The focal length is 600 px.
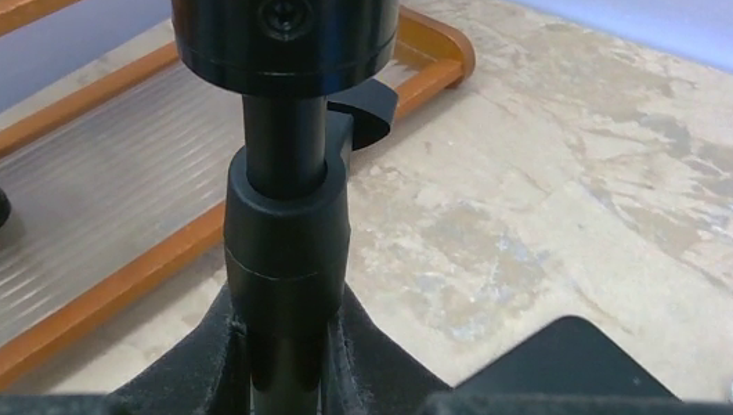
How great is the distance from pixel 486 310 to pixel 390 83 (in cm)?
18.8

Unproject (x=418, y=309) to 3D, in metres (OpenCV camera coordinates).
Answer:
(0.026, 0.053, 0.315)

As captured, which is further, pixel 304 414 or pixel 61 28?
pixel 61 28

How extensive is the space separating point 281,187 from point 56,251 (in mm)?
299

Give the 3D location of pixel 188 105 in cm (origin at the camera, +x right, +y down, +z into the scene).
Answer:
(-12.6, -7.2, 41.6)

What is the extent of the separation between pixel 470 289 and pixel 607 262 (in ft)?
0.246

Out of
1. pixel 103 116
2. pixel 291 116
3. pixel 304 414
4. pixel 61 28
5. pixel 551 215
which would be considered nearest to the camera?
pixel 291 116

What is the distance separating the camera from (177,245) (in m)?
0.314

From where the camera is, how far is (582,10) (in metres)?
0.511

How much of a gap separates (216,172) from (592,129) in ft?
0.798

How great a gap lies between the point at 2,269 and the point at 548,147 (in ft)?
1.115

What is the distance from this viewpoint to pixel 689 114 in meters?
0.416

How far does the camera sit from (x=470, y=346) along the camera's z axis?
0.299 m

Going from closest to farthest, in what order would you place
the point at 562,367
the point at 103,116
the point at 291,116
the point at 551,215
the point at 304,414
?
the point at 291,116, the point at 304,414, the point at 562,367, the point at 551,215, the point at 103,116

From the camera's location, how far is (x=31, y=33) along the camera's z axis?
1.394 ft

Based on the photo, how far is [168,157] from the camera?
1.253 ft

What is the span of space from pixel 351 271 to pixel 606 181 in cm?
16.4

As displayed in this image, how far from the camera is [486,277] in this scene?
328mm

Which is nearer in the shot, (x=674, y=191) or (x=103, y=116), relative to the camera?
(x=674, y=191)

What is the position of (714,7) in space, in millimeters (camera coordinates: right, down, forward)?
(241, -139, 454)

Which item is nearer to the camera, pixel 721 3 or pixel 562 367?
pixel 562 367

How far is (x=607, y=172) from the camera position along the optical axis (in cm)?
38.1

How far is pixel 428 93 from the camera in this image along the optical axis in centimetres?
40.1
